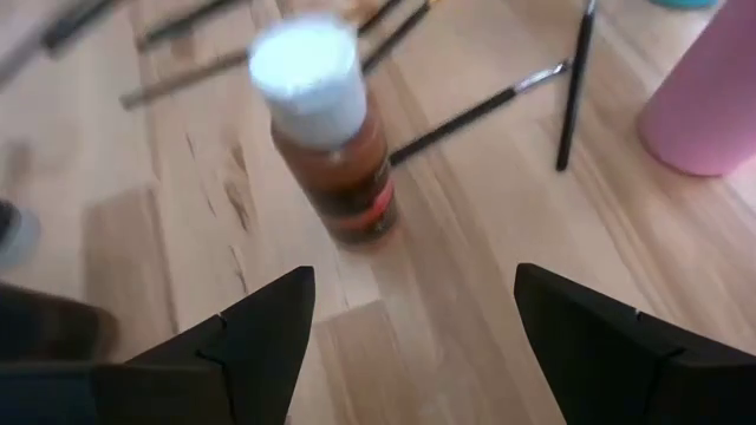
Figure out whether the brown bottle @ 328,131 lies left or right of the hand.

Left.

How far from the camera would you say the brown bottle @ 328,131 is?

Estimated at 9.8 cm.

